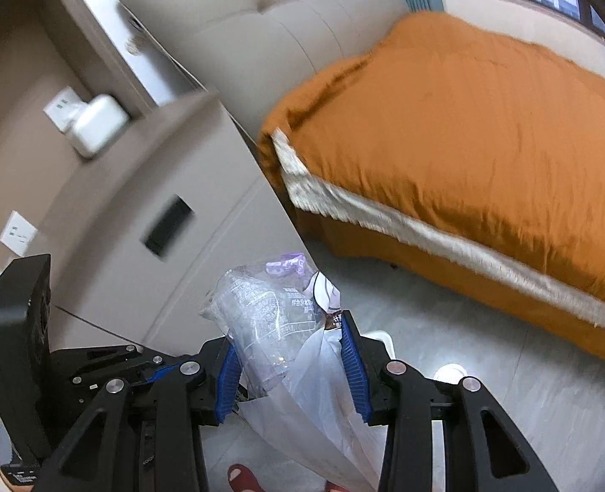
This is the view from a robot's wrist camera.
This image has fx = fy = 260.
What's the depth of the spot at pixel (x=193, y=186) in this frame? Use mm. 301 mm
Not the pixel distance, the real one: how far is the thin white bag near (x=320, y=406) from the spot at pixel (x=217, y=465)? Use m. 0.994 m
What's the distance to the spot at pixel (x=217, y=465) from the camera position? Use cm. 65.8 cm
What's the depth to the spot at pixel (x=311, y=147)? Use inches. 22.2 in
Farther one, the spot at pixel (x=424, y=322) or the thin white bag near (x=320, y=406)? the spot at pixel (x=424, y=322)
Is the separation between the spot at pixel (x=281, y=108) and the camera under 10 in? no
